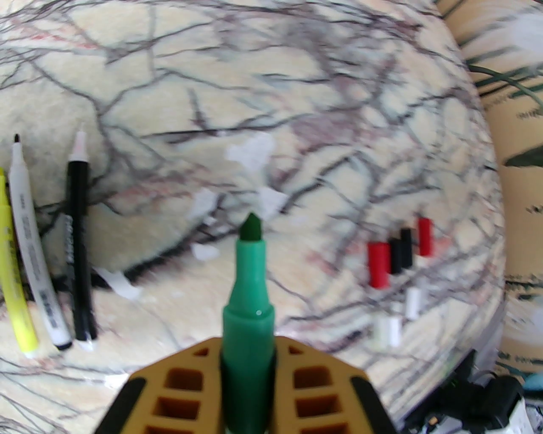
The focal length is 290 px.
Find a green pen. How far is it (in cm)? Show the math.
Location: (248, 292)
Endpoints: (222, 323), (274, 324)
Size in the image = sqrt((274 - 222)^2 + (324 - 323)^2) = 52 px
True size: about 1.3 cm
Distance from the camera = focal length * true size / size in the image = 290 * 1.3 / 52 = 7.2 cm
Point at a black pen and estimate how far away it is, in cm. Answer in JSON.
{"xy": [78, 254], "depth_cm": 13.4}
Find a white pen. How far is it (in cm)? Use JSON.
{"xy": [36, 262], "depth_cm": 12.4}
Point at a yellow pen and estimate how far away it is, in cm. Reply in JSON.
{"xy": [12, 271], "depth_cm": 11.9}
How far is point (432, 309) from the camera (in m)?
0.252
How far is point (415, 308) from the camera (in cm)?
22.2
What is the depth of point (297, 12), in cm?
21.9
